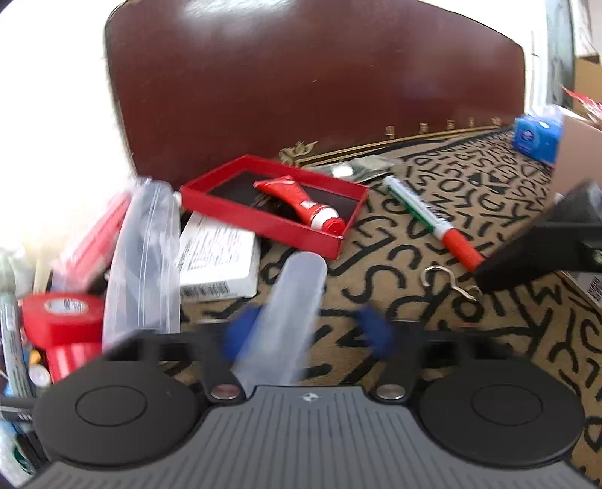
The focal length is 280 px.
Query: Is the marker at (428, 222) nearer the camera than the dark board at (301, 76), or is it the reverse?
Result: the marker
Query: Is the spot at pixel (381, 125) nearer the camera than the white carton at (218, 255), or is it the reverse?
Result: the white carton at (218, 255)
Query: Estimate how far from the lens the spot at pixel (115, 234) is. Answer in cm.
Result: approximately 18.0 centimeters
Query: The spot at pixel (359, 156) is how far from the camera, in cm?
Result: approximately 35.5 centimeters
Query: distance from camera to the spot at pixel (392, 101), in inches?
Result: approximately 13.6 inches
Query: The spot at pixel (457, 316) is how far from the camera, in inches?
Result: approximately 5.4 inches
